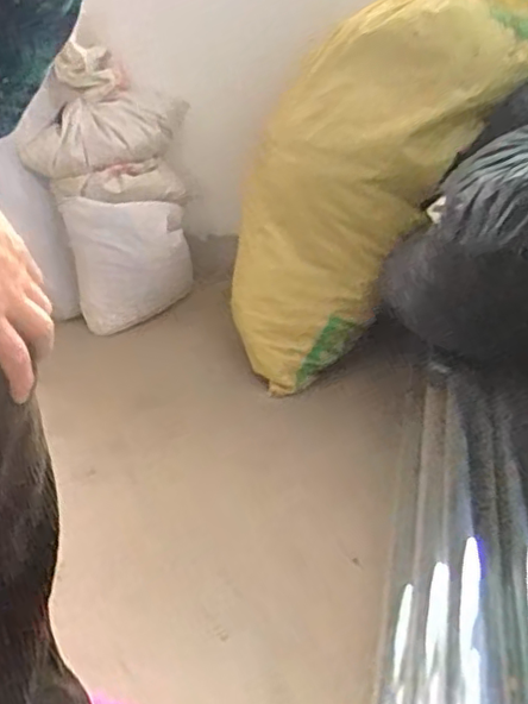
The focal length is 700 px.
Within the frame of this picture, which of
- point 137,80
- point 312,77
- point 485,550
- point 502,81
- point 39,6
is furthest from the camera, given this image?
point 137,80

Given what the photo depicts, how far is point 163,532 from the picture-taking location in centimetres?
105.9

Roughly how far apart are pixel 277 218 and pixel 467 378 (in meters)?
0.53

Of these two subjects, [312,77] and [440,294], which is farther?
[312,77]

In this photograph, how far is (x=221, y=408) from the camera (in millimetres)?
1407

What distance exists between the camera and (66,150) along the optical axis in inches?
62.73

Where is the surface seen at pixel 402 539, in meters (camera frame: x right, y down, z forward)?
(0.180, 0.243, 0.955)

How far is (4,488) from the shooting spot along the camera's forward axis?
54.3 centimetres

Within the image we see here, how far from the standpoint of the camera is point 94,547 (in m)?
1.01

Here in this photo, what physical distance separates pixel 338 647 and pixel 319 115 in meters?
0.92

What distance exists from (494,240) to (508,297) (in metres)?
0.08

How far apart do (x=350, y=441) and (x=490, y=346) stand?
0.35 meters

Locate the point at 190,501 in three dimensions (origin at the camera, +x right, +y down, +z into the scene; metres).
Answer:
(-0.116, 0.233, 1.132)

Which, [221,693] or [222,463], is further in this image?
[222,463]

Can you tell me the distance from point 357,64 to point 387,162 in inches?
8.03

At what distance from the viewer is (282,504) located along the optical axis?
1120 mm

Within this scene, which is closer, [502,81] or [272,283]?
[502,81]

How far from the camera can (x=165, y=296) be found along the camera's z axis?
1656 millimetres

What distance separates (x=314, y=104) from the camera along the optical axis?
1334 mm

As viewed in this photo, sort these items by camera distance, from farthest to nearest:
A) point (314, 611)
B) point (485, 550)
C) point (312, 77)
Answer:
point (312, 77) → point (314, 611) → point (485, 550)

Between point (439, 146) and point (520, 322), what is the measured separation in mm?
410

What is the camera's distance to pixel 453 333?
1034 millimetres

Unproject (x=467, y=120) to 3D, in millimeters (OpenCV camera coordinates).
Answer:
(351, -399, 1201)
